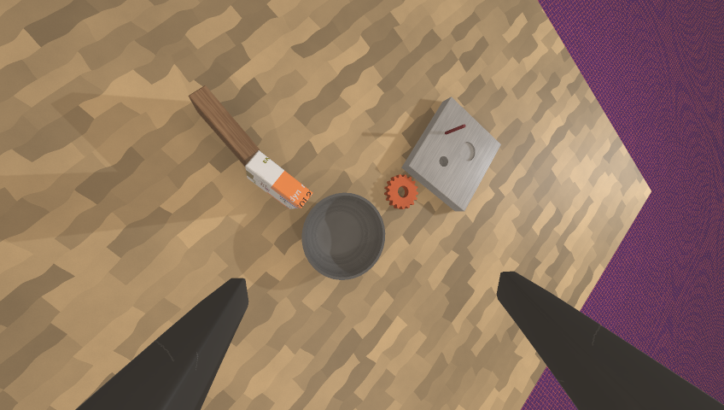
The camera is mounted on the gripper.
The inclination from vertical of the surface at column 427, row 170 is 90°.
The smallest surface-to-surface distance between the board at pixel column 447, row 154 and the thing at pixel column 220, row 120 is 0.17 metres.
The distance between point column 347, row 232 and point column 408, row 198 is 0.09 metres.
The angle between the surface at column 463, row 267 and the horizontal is 0°.
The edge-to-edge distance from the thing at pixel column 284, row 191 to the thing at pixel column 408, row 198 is 0.11 metres.
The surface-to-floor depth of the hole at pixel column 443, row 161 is 0.01 metres.
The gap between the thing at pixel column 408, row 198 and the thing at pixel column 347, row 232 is 0.03 metres.
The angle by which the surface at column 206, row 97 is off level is 0°.
